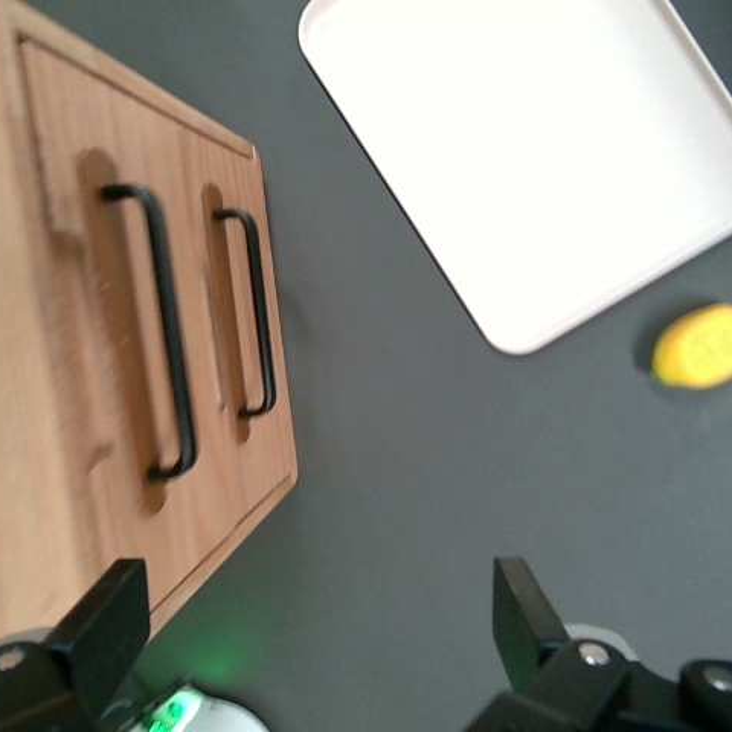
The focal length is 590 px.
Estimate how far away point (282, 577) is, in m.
0.639
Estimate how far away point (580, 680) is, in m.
0.088
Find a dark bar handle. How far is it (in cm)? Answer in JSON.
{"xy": [220, 214], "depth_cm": 46.3}
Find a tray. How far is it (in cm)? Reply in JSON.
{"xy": [560, 144], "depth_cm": 51.2}
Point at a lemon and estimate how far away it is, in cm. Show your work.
Position in the image: (708, 346)
Edges: (687, 314), (721, 383)
Apparent size = √((721 − 687)² + (383 − 314)²) = 77 px
Actual size ≈ 6.2 cm
Depth = focal length × actual size / apparent size = 590 × 6.2 / 77 = 47.5 cm
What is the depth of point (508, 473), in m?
0.566
